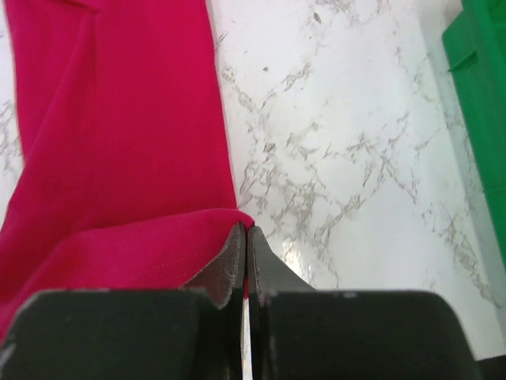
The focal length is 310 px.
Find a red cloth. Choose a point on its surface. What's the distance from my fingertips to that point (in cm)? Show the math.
Where the fingertips would meet: pixel (247, 234), depth ≈ 14.9 cm
Red cloth: pixel (123, 199), depth ≈ 27.8 cm
Ahead = object depth − fingertip depth = 27.8 − 14.9 = 12.9 cm
Right of the fingertips ≈ -11.3 cm
Down from the fingertips ≈ -1.2 cm
Distance = √(ahead² + right² + down²) = √(12.9² + (-11.3)² + (-1.2)²) = 17.2 cm
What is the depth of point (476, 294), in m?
0.285
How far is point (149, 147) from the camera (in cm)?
28.6
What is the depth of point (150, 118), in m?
0.290
